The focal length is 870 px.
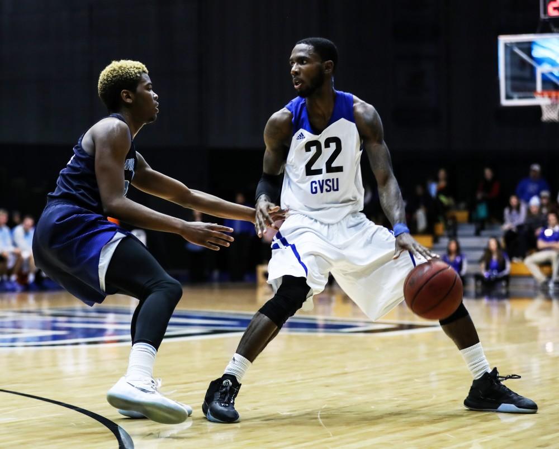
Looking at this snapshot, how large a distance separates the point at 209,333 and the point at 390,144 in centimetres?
1364

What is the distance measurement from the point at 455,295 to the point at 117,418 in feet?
5.94

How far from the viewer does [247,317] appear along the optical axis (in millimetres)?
10852

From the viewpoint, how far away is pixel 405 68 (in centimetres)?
2158

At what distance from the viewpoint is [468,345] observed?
463cm

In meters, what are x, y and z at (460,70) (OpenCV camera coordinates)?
(4.46, -3.80, 21.55)

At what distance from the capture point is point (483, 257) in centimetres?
1594

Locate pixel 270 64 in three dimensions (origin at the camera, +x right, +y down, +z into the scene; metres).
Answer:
(-0.22, -3.81, 20.80)

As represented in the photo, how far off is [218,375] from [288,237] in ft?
5.26

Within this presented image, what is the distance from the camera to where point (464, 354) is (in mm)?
4668

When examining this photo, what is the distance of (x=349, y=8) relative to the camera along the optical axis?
21.5 metres

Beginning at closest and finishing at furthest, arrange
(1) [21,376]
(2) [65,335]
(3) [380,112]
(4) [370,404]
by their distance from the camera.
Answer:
1. (4) [370,404]
2. (1) [21,376]
3. (2) [65,335]
4. (3) [380,112]

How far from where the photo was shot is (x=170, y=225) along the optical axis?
4.10 meters

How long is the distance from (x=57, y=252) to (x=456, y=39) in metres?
18.8

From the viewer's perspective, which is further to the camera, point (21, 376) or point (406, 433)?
point (21, 376)

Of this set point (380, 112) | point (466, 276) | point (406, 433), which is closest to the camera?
point (406, 433)

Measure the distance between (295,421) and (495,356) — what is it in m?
2.94

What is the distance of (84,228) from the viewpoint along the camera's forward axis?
163 inches

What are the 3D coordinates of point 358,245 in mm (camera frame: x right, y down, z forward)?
(419, 111, 4633)

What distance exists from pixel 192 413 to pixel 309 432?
76 centimetres

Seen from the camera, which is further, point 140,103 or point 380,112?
point 380,112

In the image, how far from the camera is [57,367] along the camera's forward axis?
20.7ft

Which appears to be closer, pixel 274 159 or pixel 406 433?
pixel 406 433
